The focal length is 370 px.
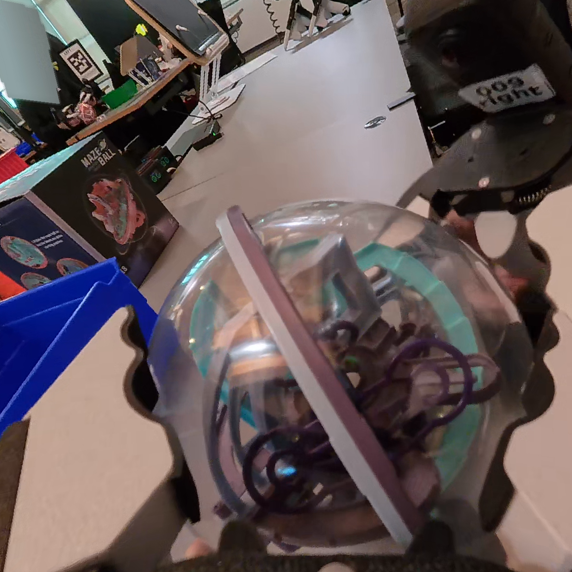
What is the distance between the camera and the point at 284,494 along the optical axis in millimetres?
99

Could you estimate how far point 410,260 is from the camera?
11.8 centimetres

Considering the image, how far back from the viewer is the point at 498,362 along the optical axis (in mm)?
104

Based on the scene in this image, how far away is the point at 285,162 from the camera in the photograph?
0.670 meters

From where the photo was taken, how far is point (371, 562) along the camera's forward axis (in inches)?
1.85

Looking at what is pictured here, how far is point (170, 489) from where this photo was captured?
0.066 m

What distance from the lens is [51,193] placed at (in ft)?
1.690

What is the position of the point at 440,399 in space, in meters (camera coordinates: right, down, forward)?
(0.045, 0.033, 0.098)

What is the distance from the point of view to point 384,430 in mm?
92

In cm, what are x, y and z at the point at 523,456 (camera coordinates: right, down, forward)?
(4.6, 3.3, 6.3)

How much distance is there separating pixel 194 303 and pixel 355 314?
2.10 inches

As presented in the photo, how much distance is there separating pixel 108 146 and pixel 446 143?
0.575m

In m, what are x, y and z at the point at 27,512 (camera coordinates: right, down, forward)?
(-0.042, 0.039, 0.065)

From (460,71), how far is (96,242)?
491 mm

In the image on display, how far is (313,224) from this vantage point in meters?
0.130
